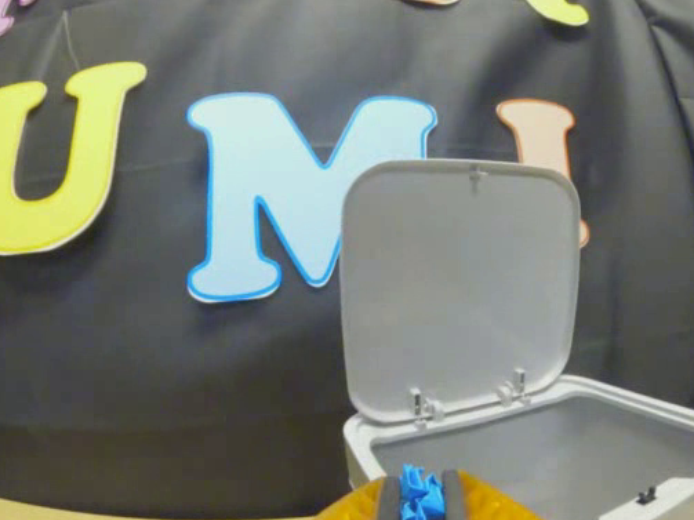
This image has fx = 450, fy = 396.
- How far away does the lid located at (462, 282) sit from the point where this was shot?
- About 32.6cm
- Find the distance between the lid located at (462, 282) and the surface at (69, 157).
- About 57.0cm
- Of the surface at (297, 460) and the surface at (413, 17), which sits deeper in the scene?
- The surface at (413, 17)
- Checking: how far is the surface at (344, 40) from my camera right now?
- About 65.6cm
